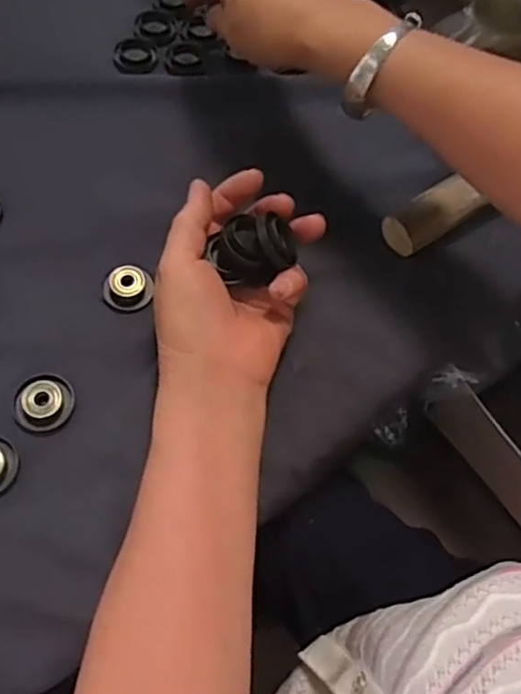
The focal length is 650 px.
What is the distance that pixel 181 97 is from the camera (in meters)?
0.458

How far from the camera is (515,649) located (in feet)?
0.780

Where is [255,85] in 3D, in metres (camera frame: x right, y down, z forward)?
(-0.004, -0.187, 0.456)

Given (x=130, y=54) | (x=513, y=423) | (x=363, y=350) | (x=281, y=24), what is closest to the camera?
(x=281, y=24)

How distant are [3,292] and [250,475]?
0.193 metres

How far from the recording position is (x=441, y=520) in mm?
860

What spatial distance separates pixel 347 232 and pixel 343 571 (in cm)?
23.8

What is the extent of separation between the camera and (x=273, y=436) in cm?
37.0

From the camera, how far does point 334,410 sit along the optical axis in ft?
1.257

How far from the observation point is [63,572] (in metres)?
0.334

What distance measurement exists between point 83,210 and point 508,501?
59.6 cm

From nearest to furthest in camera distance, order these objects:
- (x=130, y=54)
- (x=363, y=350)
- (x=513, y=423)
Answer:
(x=363, y=350) < (x=130, y=54) < (x=513, y=423)

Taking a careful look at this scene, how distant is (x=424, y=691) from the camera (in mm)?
254

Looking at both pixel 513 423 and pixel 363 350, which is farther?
pixel 513 423

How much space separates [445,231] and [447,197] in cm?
2.2

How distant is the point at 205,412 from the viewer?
32.5 cm

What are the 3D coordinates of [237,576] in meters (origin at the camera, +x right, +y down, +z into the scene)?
(-0.011, 0.111, 0.318)

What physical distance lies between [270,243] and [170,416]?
4.13 inches

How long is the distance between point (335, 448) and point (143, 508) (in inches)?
4.76

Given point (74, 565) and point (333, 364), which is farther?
point (333, 364)

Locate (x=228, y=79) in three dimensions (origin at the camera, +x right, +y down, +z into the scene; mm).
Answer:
(-23, -193, 458)

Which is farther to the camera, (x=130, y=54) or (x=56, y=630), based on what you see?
(x=130, y=54)

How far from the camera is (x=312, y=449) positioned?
14.72 inches
